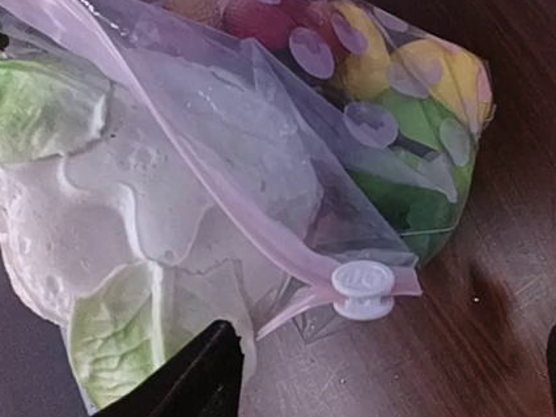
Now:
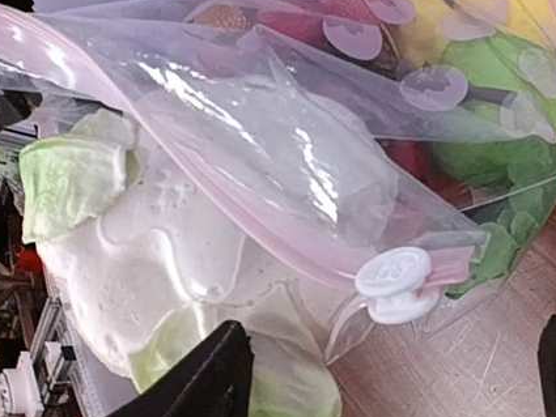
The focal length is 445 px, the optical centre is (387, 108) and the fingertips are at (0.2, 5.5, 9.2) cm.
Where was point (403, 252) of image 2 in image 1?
[370, 264]
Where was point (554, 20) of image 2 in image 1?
[474, 101]
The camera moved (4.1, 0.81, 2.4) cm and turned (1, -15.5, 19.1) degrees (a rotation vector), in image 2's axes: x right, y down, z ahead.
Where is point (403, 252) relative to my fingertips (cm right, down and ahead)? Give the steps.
In image 1: (370, 264)
Lens distortion: small
Corrected for the turn = (370, 264) rotated by (-1, 15.5, -19.1) degrees = (547, 256)
Shift in x = 547 − 403 = 144 px
Pixels from centre = 547 − 387 = 160 px
Depth = (focal length × move right − pixels from centre × move ahead) ÷ shift = (445 × 4.1 − 160 × 2.4) ÷ 144 = (1824.5 − 384) ÷ 144 = 1440.5 ÷ 144 = 10.0 cm
Right of the camera ≈ 0.4 cm
Down from the camera ≈ 3.4 cm
Offset = (right, down, depth) − fingertips = (0.4, 3.4, 10.0) − (0.2, 5.5, 9.2) = (0.2, -2.1, 0.8) cm
Between the fingers? no
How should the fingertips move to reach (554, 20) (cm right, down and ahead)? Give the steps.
In image 1: (474, 101)
Lens distortion: too large to triangulate
Estimated depth ≈ 22.7 cm
Right of the camera ≈ 9.1 cm
Down from the camera ≈ -4.8 cm
Offset = (right, down, depth) − fingertips = (9.1, -4.8, 22.7) − (0.2, 5.5, 9.2) = (8.9, -10.3, 13.5) cm
Between the fingers? no
